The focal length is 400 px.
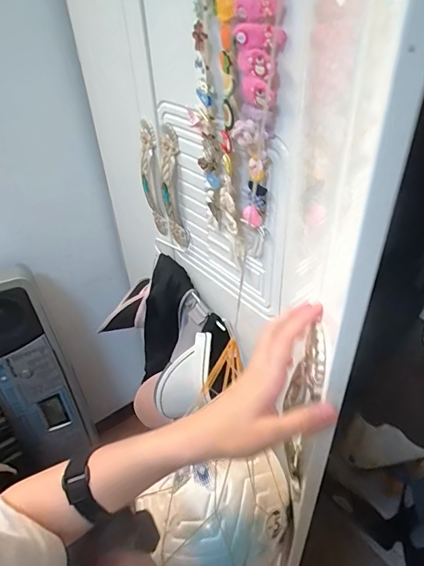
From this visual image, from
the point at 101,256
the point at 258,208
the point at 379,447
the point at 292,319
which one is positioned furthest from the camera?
the point at 101,256

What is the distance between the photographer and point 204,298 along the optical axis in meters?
0.977

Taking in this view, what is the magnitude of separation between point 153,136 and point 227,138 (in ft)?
0.889

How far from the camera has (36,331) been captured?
118.4 cm

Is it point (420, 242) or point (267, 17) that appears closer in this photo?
point (267, 17)

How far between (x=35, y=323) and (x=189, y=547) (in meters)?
0.885

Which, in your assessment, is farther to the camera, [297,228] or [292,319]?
[297,228]

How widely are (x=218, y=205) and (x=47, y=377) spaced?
2.682ft

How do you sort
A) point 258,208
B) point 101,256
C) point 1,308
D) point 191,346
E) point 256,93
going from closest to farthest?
1. point 256,93
2. point 258,208
3. point 191,346
4. point 1,308
5. point 101,256

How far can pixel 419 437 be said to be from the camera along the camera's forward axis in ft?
2.161

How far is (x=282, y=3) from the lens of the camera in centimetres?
47.0

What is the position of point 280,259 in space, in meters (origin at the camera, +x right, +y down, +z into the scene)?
(0.122, -0.042, 0.713)

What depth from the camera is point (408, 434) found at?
2.197ft

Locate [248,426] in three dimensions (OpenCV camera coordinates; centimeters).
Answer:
(3.0, 11.7, 32.4)

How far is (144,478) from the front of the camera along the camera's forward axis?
350 millimetres

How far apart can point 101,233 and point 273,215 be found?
3.586 ft

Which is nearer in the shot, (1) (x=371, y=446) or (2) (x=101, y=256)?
(1) (x=371, y=446)

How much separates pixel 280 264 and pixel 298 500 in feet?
1.262

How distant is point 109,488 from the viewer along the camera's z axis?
1.153 ft

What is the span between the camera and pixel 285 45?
49.0cm

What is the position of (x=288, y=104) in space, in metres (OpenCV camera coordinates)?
(0.103, -0.241, 0.538)

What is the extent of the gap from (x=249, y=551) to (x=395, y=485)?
64.7 centimetres

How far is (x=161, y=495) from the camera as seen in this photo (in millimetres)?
492
